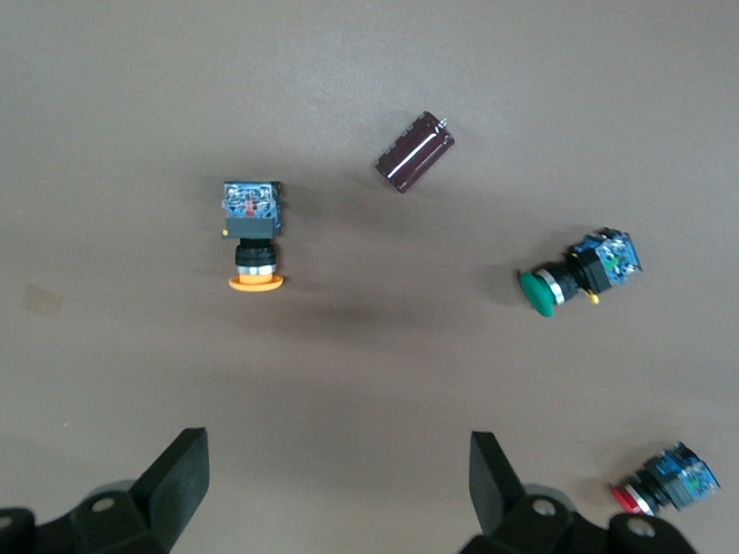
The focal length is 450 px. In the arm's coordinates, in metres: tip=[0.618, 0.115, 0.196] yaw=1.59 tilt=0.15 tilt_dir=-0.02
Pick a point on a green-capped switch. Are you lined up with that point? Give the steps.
Green-capped switch: pixel (572, 274)
Spot straight below the gripper: (357, 288)
Gap right in the image: about 0.159 m
Gap up in the image: about 0.016 m
Image right, in the arm's axes = (cos(yaw), sin(yaw)) = (cos(1.59), sin(1.59)) = (-0.019, 1.000)
Image up, in the arm's axes = (-sin(yaw), cos(yaw)) = (-1.000, -0.019)
Move = gap right * image right + gap up * image up = 0.159 * (-0.019, 1.000) + 0.016 * (-1.000, -0.019) = (-0.019, 0.159) m
Target = tip + move = (0.618, 0.115) + (-0.019, 0.159) = (0.599, 0.274) m
Distance to move = sqrt((-0.019)^2 + 0.159^2) = 0.160 m
Lined up (within 0.02 m)? 0.160 >= 0.02, so no
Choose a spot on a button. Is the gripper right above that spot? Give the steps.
Button: pixel (252, 237)
Spot straight below the gripper: (357, 288)
Gap right in the image: about -0.072 m
Gap up in the image: about 0.047 m
Image right, in the arm's axes = (cos(yaw), sin(yaw)) = (cos(1.59), sin(1.59)) = (-0.019, 1.000)
Image up, in the arm's axes = (-sin(yaw), cos(yaw)) = (-1.000, -0.019)
Move = gap right * image right + gap up * image up = -0.072 * (-0.019, 1.000) + 0.047 * (-1.000, -0.019) = (-0.046, -0.073) m
Target = tip + move = (0.618, 0.115) + (-0.046, -0.073) = (0.572, 0.042) m
Distance to move = sqrt((-0.046)^2 + (-0.073)^2) = 0.086 m
Lined up (within 0.02 m)? 0.086 >= 0.02, so no
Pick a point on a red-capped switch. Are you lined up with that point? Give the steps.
Red-capped switch: pixel (658, 486)
Spot straight below the gripper: (357, 288)
Gap right in the image: about 0.263 m
Gap up in the image: about -0.181 m
Image right, in the arm's axes = (cos(yaw), sin(yaw)) = (cos(1.59), sin(1.59)) = (-0.019, 1.000)
Image up, in the arm's axes = (-sin(yaw), cos(yaw)) = (-1.000, -0.019)
Move = gap right * image right + gap up * image up = 0.263 * (-0.019, 1.000) + (-0.181) * (-1.000, -0.019) = (0.176, 0.266) m
Target = tip + move = (0.618, 0.115) + (0.176, 0.266) = (0.794, 0.381) m
Distance to move = sqrt(0.176^2 + 0.266^2) = 0.319 m
Lined up (within 0.02 m)? 0.319 >= 0.02, so no
